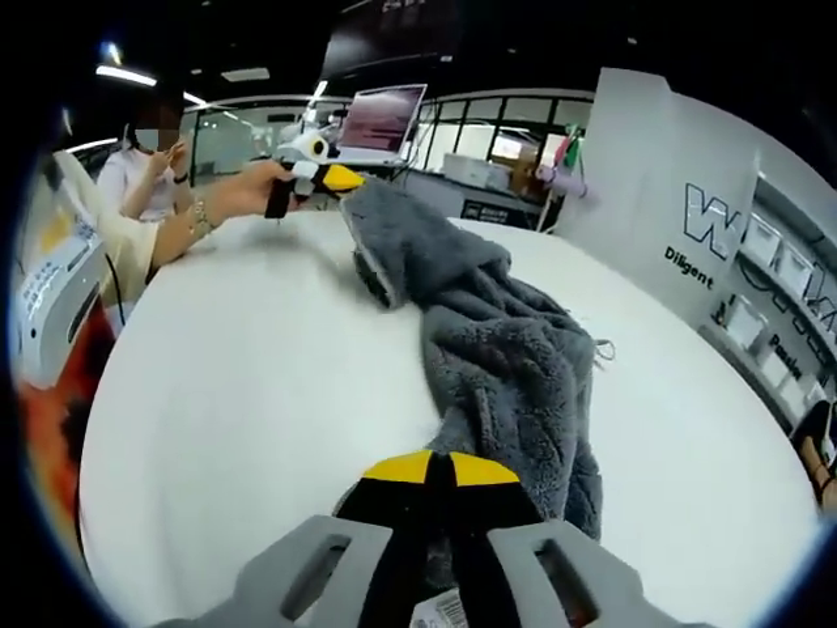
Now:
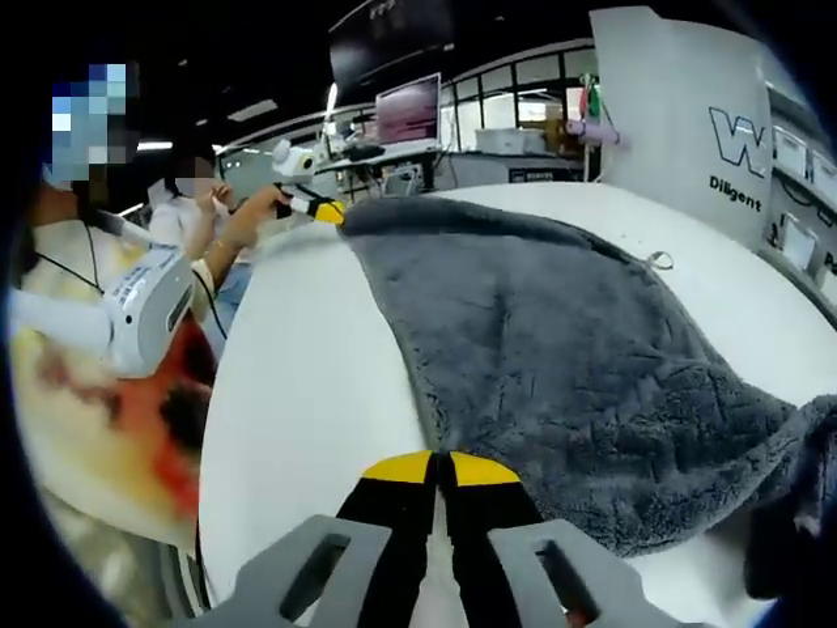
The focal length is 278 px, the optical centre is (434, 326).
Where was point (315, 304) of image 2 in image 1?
[196, 337]
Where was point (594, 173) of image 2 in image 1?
[549, 222]
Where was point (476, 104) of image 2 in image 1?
[455, 127]
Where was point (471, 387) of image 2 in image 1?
hidden
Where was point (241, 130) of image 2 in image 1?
[227, 90]
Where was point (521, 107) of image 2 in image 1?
[497, 142]
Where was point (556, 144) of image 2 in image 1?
[520, 185]
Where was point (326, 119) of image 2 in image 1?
[309, 104]
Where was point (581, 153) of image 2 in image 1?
[542, 199]
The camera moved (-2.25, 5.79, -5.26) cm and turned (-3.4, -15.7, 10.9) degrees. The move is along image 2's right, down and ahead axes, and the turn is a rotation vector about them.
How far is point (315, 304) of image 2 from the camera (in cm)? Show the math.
Match in image 1: (196, 337)
Lens distortion: too large to triangulate
Depth: about 28.6 cm
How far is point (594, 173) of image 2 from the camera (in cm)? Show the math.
Match in image 1: (549, 222)
Lens distortion: too large to triangulate
Depth: about 208.0 cm
